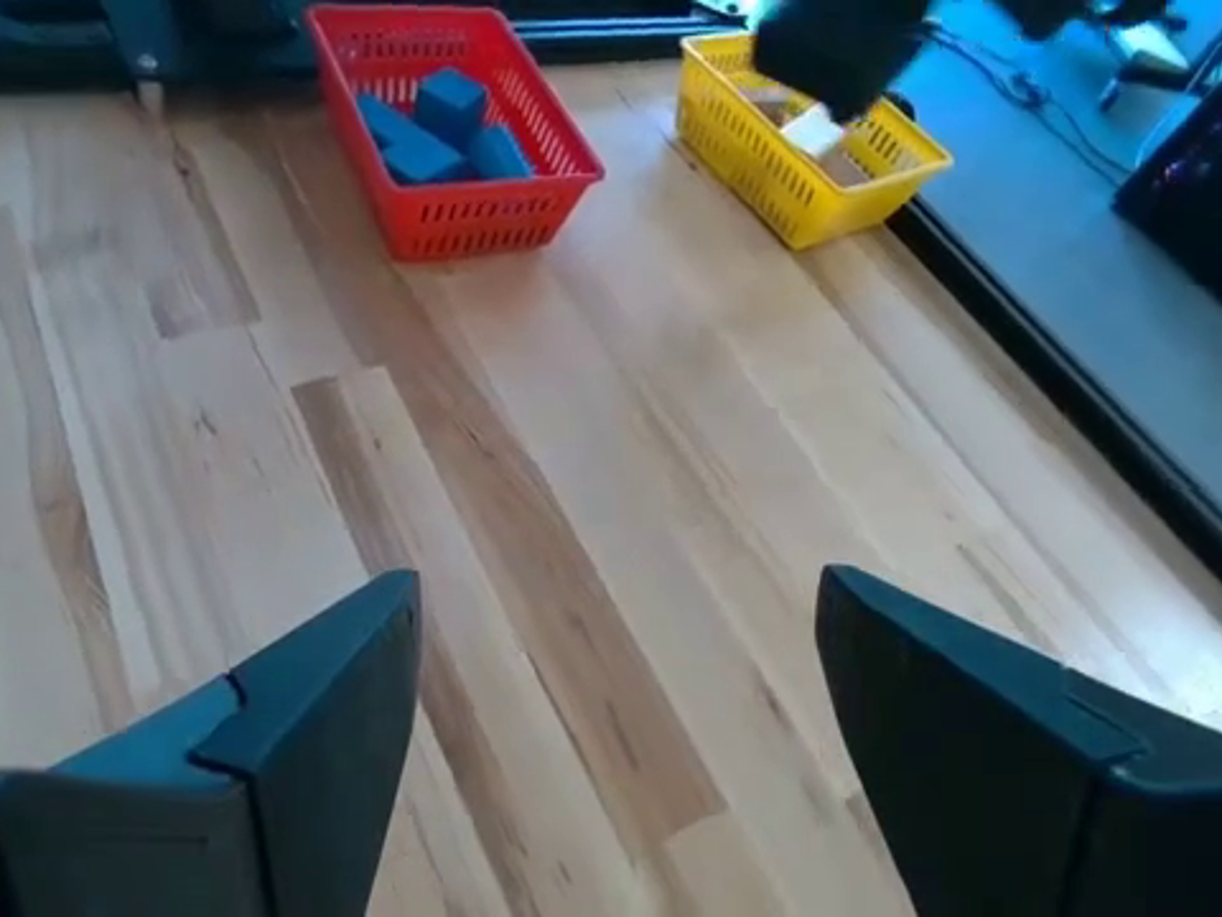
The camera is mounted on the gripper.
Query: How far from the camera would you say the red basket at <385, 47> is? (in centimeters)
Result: ~46.6cm
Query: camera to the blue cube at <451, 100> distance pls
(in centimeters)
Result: ~45.4cm
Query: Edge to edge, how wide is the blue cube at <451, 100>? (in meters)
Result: ~0.038m
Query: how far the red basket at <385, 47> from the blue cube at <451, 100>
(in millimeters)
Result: ~54mm
